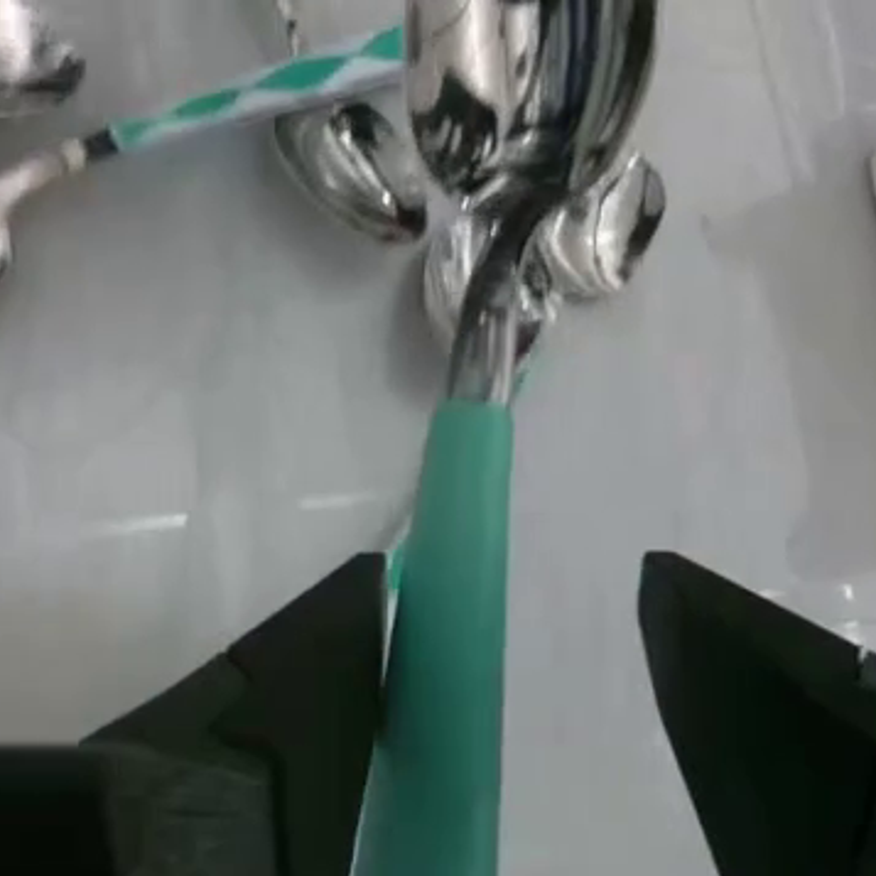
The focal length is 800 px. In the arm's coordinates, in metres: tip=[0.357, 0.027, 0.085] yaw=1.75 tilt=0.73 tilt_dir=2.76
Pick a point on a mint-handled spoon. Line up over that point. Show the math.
Mint-handled spoon: pixel (469, 467)
Where the gripper would land: (311, 605)
Gap right in the picture ≈ -0.012 m (measured parallel to the ground, though from here the point appears right of the landing spot)
Gap up in the picture ≈ 0.013 m
Picture right, in the arm's axes = (cos(yaw), sin(yaw)) = (cos(1.75), sin(1.75)) = (-0.178, 0.984)
Picture up, in the arm's axes = (-sin(yaw), cos(yaw)) = (-0.984, -0.178)
Move = gap right · picture right + gap up · picture up = -0.012 · (-0.178, 0.984) + 0.013 · (-0.984, -0.178) = (-0.011, -0.014) m
Target = tip + move = (0.357, 0.027) + (-0.011, -0.014) = (0.346, 0.013) m
Distance to move = √((-0.011)² + (-0.014)²) = 0.018 m
Lined up to begin with (within 0.02 m)? 0.018 < 0.02, so yes
